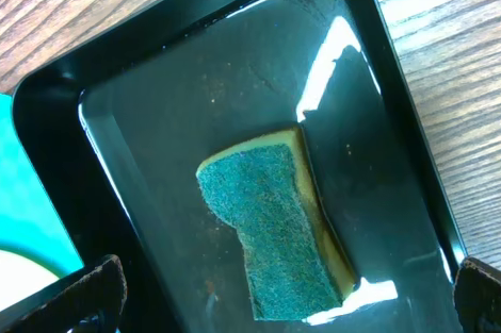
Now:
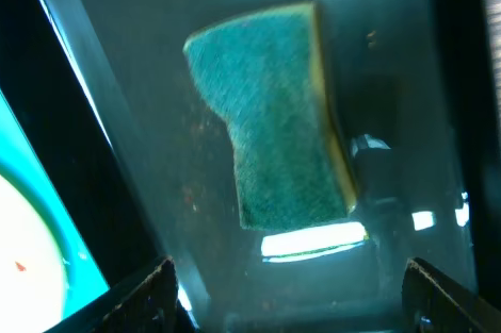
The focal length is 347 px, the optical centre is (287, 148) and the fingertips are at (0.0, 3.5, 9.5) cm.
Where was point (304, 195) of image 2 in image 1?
[303, 288]
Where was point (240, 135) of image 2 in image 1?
[247, 239]
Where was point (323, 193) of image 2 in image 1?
[320, 285]
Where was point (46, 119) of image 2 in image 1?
[91, 235]
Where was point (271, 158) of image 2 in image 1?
[273, 259]
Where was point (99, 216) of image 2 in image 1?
[134, 310]
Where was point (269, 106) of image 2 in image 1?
[266, 217]
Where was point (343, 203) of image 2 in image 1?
[339, 293]
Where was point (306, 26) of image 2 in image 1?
[289, 151]
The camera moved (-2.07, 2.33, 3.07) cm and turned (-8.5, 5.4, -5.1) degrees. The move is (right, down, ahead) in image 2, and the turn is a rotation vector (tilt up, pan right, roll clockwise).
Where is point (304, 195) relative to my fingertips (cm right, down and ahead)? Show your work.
In image 1: (303, 288)
Lens distortion: small
With the camera's turn undone = (303, 288) rotated by (8.5, -5.4, 5.1) degrees = (261, 231)
Disparity in x = 261 - 304 = -43 px
Pixels from centre = 261 - 287 = -26 px
Depth = (focal length × move right - pixels from centre × move ahead) / disparity = (347 × (-2.07) - (-26) × 3.07) / (-43) = (-718.29 - (-79.82)) / (-43) = -638.47 / (-43) = 14.8 cm
Right of the camera = (x - centre x) × depth / focal length = (304 - 287) × 14.8 / 347 = 0.7 cm
Down from the camera = (y - centre y) × depth / focal length = (195 - 148) × 14.8 / 347 = 2.0 cm
From the fingertips = (right, down, depth) - fingertips = (0.7, 2.0, 14.8) - (0.0, 3.5, 9.5) = (0.7, -1.5, 5.3) cm
Is that point where the fingertips would close? no
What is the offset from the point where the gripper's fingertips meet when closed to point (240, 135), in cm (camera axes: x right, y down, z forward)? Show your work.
In image 1: (247, 239)
Lens distortion: small
With the camera's turn undone = (247, 239) rotated by (8.5, -5.4, 5.1) degrees = (209, 181)
Disparity in y = 181 - 135 = 46 px
Pixels from centre = 181 - 148 = 33 px
Depth = (focal length × move down - pixels from centre × move ahead) / disparity = (347 × 2.33 - 33 × 3.07) / 46 = (808.51 - 101.31) / 46 = 707.2 / 46 = 15.4 cm
Right of the camera = (x - centre x) × depth / focal length = (240 - 287) × 15.4 / 347 = -2.1 cm
Down from the camera = (y - centre y) × depth / focal length = (135 - 148) × 15.4 / 347 = -0.6 cm
From the fingertips = (right, down, depth) - fingertips = (-2.1, -0.6, 15.4) - (0.0, 3.5, 9.5) = (-2.1, -4.1, 5.9) cm
Is that point where the fingertips would close? no
